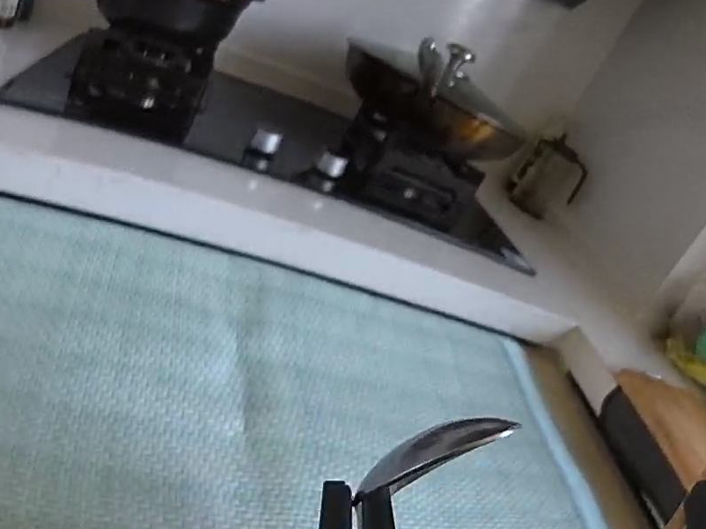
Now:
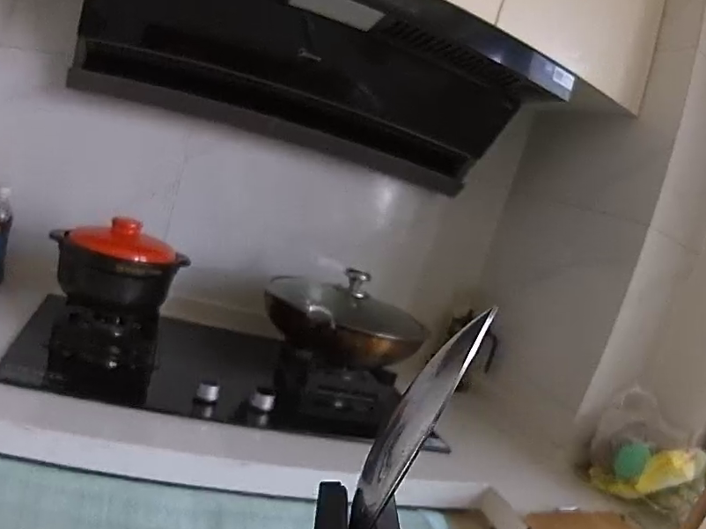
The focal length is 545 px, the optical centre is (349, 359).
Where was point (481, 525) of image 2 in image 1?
[558, 370]
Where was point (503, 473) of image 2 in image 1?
[588, 317]
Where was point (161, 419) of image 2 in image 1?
[202, 164]
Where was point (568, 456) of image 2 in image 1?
[647, 321]
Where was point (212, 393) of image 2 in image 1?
[271, 144]
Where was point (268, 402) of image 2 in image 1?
[337, 167]
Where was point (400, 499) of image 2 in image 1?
[477, 316]
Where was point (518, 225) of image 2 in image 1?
[633, 61]
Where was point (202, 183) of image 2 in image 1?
out of view
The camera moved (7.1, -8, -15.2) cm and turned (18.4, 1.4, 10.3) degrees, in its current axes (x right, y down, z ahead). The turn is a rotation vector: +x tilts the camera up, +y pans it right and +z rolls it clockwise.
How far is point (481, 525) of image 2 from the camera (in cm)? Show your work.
Same point in image 1: (558, 370)
Lens distortion: too large to triangulate
Estimated depth: about 83.7 cm
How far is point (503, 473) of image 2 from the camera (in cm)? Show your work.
Same point in image 1: (588, 317)
Lens distortion: too large to triangulate
Estimated depth: about 90.2 cm
